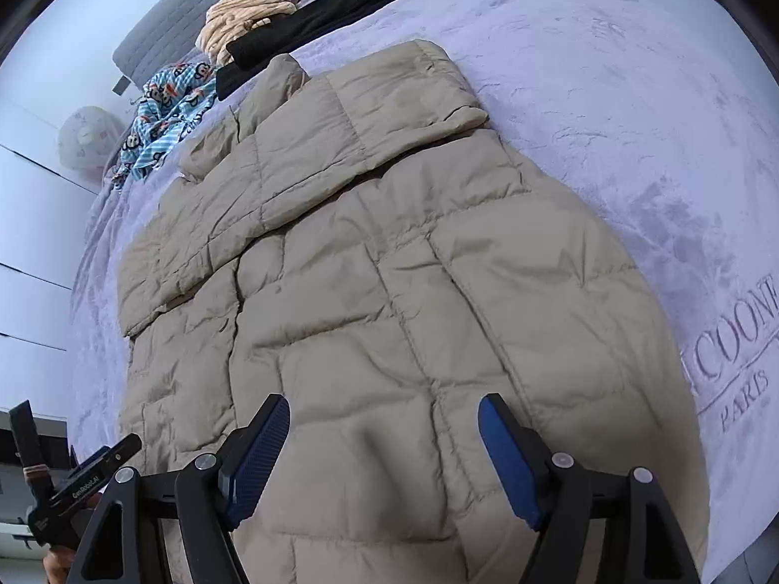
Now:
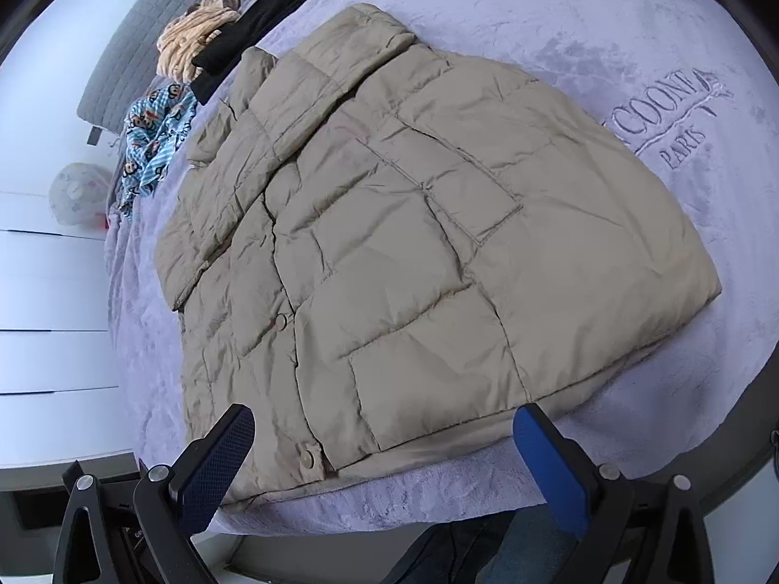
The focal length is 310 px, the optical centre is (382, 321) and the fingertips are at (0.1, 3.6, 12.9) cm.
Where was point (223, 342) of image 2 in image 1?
[163, 417]
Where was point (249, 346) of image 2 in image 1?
[187, 446]
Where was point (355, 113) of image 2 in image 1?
[374, 206]
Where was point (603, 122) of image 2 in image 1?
[683, 351]
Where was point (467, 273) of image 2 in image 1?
[450, 526]
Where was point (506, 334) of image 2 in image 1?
out of view
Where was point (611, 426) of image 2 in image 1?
out of view
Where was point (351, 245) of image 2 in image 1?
[321, 414]
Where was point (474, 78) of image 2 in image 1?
[555, 228]
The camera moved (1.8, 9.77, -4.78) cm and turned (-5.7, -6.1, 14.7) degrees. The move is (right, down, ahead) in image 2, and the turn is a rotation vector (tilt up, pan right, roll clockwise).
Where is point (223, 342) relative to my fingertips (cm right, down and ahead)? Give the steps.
Same point in image 1: (163, 417)
Lens distortion: too large to triangulate
Depth ≈ 32.3 cm
Right of the camera ≈ -18.4 cm
Down from the camera ≈ 2.5 cm
Offset = (right, down, depth) - fingertips = (-18.4, 2.5, 32.3) - (0.1, 3.6, 12.9) = (-18.5, -1.1, 19.4) cm
Between the fingers? no
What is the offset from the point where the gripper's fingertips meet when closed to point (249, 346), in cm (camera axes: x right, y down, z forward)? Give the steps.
Same point in image 1: (187, 446)
Lens distortion: too large to triangulate
Depth ≈ 28.4 cm
Right of the camera ≈ -13.1 cm
Down from the camera ≈ 2.4 cm
Offset = (right, down, depth) - fingertips = (-13.1, 2.4, 28.4) - (0.1, 3.6, 12.9) = (-13.2, -1.2, 15.5) cm
Between the fingers? no
